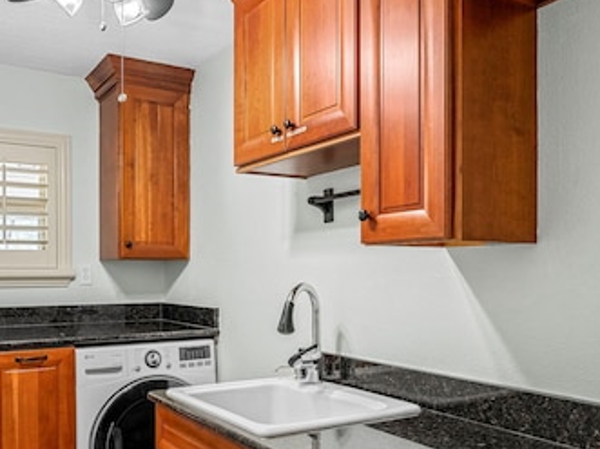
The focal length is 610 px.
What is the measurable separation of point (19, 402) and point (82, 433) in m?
0.32

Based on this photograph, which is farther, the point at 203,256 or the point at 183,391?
the point at 203,256

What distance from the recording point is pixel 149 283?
3671 millimetres

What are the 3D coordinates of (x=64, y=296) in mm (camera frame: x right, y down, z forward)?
(-1359, 413, 3388)

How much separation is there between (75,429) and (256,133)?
1591 millimetres

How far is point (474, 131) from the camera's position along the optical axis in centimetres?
146

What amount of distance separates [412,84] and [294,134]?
0.48m

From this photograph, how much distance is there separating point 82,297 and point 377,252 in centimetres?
208

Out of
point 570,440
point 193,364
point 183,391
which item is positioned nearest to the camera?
point 570,440

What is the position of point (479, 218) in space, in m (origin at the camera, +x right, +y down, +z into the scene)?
(0.42, -0.01, 1.46)

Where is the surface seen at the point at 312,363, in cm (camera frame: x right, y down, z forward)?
(4, 50, 212)

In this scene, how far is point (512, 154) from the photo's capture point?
60.5 inches

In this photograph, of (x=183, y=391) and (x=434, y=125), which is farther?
(x=183, y=391)

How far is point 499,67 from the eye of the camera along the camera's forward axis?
5.06ft

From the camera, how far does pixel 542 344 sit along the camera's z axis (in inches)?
60.6

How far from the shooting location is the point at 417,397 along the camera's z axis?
184 cm

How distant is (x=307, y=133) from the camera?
1860 millimetres

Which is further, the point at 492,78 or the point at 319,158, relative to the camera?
the point at 319,158

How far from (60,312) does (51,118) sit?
1100 millimetres

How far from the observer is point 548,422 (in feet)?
4.85

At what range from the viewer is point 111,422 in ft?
8.85

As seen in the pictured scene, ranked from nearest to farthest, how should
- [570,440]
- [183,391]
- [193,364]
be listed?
[570,440] < [183,391] < [193,364]

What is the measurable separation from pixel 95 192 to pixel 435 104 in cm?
257
